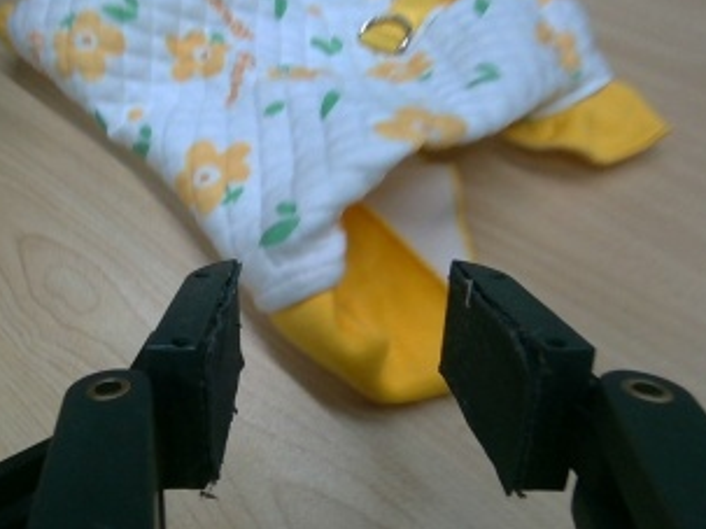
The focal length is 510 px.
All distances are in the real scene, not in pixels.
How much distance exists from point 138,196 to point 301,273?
0.083 metres

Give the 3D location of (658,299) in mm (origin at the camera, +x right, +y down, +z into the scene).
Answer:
(100, 12, 177)

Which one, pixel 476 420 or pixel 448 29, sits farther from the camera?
pixel 448 29

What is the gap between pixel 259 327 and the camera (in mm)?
156

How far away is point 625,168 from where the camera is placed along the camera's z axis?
0.213 metres

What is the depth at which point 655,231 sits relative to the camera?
19.5 centimetres

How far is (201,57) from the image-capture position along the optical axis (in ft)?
0.665

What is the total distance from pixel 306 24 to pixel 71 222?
132 millimetres

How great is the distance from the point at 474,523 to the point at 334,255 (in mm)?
78

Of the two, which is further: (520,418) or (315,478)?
(315,478)

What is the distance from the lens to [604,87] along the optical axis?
22.1cm

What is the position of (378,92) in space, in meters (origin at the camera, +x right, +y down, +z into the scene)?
(0.009, -0.062, 0.186)

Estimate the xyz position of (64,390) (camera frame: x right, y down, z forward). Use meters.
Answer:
(-0.084, 0.036, 0.138)

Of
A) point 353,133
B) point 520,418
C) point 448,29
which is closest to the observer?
point 520,418

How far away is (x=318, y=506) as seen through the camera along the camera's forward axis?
12.8cm

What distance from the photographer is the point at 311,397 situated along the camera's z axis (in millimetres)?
145

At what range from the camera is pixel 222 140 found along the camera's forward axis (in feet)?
0.543

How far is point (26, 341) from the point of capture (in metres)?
0.145

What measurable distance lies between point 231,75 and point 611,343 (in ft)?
0.542

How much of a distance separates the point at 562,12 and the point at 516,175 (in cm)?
7.6

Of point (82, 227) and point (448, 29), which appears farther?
point (448, 29)

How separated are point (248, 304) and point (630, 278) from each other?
0.422 ft

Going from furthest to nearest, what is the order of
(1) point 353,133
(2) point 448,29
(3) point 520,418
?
(2) point 448,29, (1) point 353,133, (3) point 520,418
